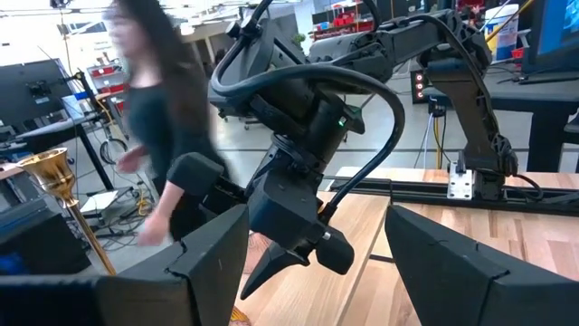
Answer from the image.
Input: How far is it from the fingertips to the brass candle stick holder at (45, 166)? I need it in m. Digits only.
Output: 0.219
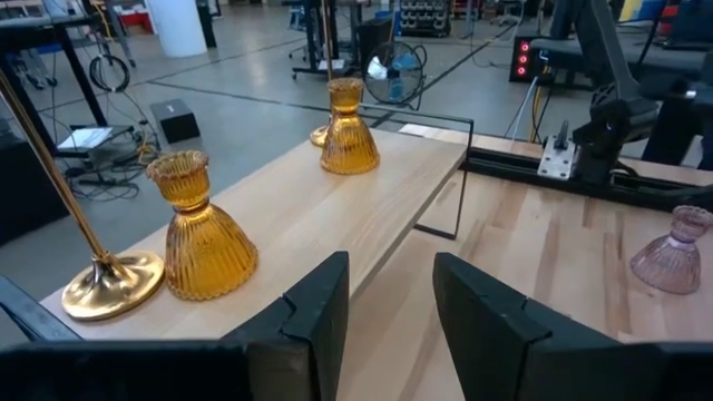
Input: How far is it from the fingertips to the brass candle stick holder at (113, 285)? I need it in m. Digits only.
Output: 0.236
